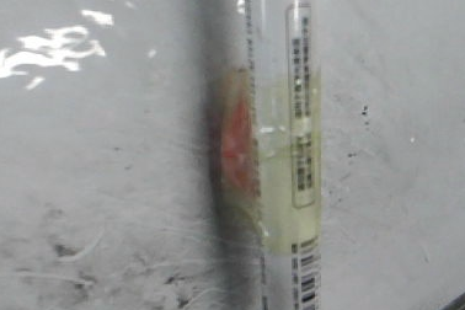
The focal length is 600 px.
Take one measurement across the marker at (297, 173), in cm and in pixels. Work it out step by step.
True size: about 1.6 cm
Endpoints: (256, 176), (320, 172)
Apparent size = sqrt((320 - 256)^2 + (176 - 172)^2) = 64 px
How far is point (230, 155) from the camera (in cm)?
16.2
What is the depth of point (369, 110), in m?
0.194
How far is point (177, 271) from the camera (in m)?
0.164
